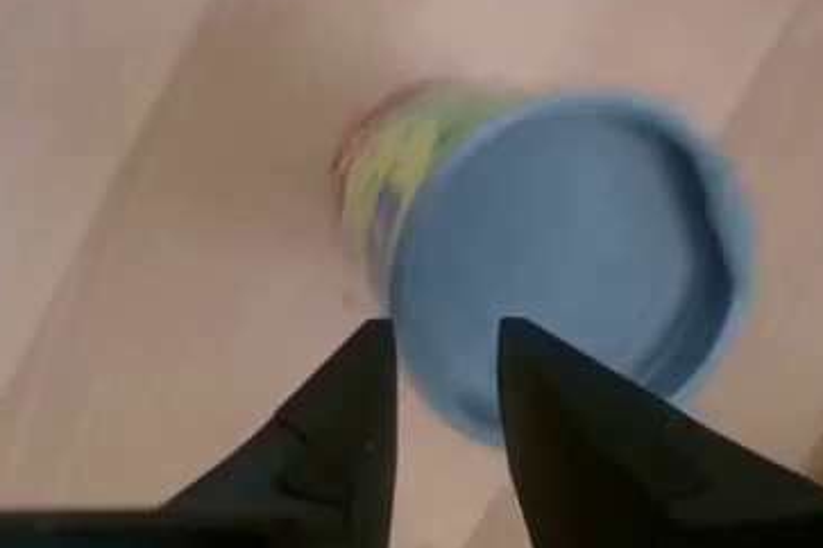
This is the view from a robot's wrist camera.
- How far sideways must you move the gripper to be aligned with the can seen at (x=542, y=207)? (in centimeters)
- 2.0 cm to the right
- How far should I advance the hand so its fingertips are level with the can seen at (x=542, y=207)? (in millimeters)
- about 33 mm
